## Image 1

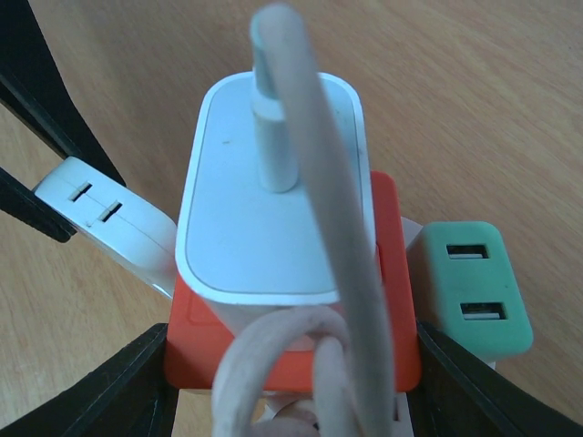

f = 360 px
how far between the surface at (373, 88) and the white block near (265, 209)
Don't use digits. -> Two hundred nine millimetres.
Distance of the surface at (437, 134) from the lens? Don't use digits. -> Two hundred twenty-nine millimetres.
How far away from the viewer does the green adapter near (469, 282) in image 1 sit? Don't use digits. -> One hundred one millimetres.
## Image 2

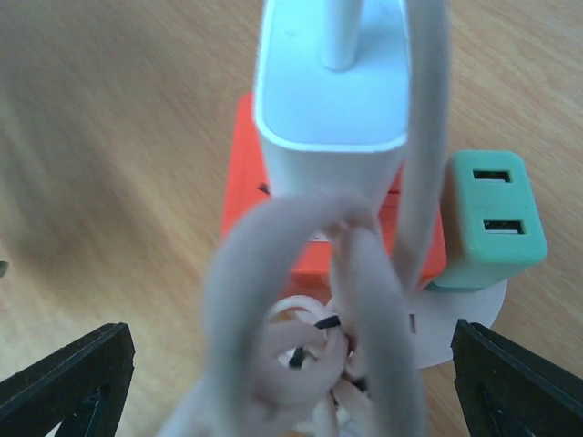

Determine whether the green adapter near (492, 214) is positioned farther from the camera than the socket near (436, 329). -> No.
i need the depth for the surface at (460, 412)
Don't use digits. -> One hundred fifty-three millimetres.
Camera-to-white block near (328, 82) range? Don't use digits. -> Fifty-nine millimetres.
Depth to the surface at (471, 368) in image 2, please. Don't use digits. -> Eighty-four millimetres.
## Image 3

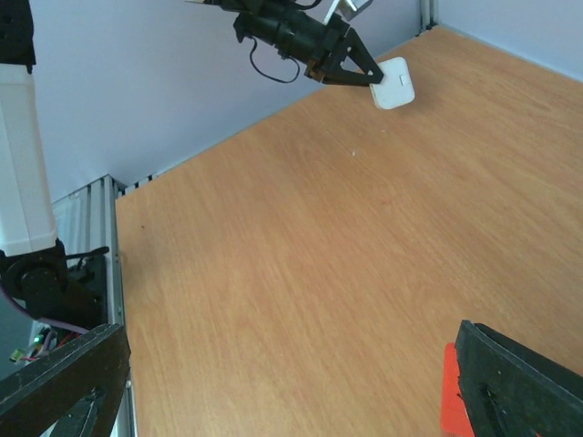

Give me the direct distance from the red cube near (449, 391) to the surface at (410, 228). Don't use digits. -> Two hundred nineteen millimetres.
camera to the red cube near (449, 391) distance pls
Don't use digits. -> Two hundred forty-one millimetres.
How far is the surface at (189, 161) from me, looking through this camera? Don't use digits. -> Six hundred sixty-four millimetres.
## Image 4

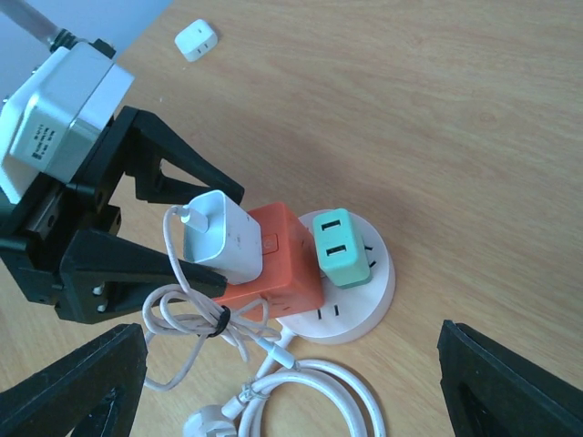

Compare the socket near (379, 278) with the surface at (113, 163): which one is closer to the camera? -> The surface at (113, 163).
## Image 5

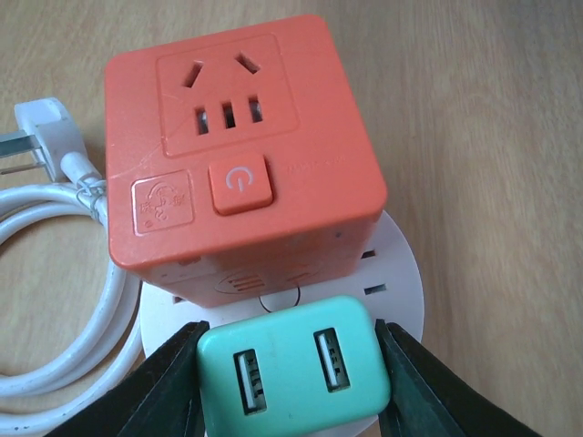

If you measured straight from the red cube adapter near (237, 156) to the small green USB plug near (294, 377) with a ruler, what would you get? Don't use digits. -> Forty-eight millimetres.
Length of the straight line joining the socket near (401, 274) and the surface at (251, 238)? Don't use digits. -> Seventy-one millimetres.
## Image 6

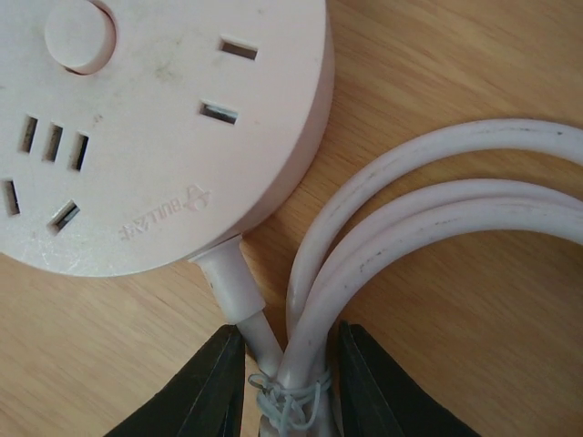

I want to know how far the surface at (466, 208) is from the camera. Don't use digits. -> Seventy-eight millimetres.
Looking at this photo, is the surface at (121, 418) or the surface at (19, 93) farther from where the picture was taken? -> The surface at (121, 418).
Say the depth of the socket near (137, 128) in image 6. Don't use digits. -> Seventy millimetres.
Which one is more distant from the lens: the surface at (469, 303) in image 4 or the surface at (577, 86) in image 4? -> The surface at (577, 86) in image 4.
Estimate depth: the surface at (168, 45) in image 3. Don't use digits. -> Six hundred eight millimetres.
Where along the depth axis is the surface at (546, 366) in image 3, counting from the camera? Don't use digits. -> Sixty-six millimetres.
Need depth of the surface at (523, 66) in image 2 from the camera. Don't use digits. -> Two hundred thirty-five millimetres.
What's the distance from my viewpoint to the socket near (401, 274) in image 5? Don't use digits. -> One hundred twenty-four millimetres.
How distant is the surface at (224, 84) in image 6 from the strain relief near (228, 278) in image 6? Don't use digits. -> Forty-one millimetres.
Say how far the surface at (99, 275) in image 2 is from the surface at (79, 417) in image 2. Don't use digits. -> One hundred eleven millimetres.
